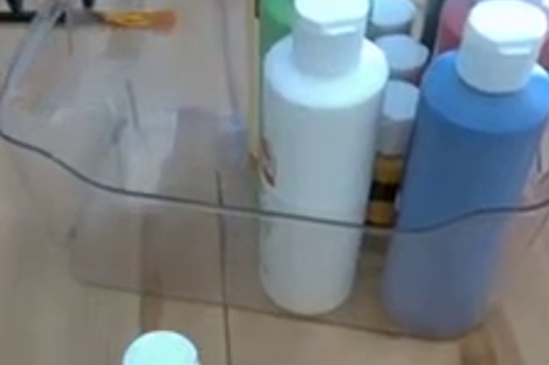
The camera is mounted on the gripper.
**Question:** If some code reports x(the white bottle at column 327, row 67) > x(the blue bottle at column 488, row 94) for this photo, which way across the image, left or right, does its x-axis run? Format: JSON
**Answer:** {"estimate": "left"}

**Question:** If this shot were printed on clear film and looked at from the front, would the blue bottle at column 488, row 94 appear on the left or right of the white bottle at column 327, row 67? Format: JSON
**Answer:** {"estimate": "right"}

